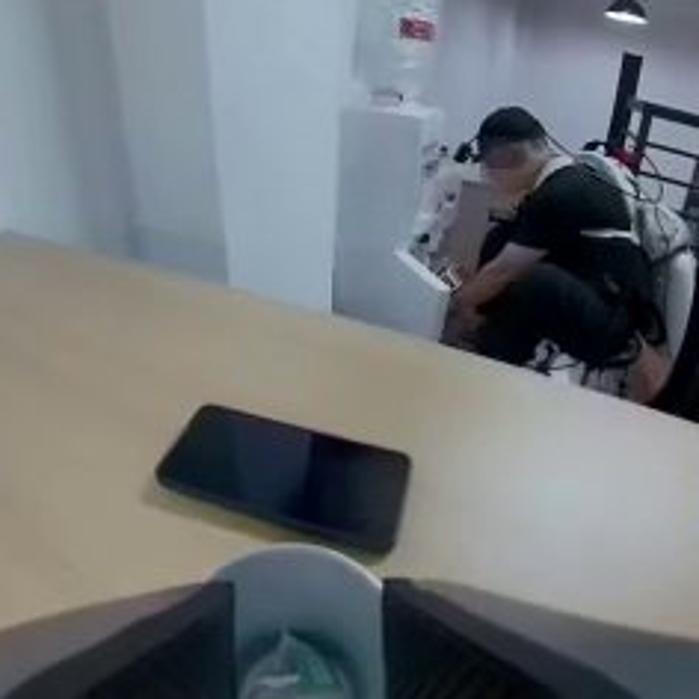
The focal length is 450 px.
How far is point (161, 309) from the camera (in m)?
0.476
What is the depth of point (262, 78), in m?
0.836
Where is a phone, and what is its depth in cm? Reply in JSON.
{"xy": [285, 475], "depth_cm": 28.9}
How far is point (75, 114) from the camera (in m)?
0.750
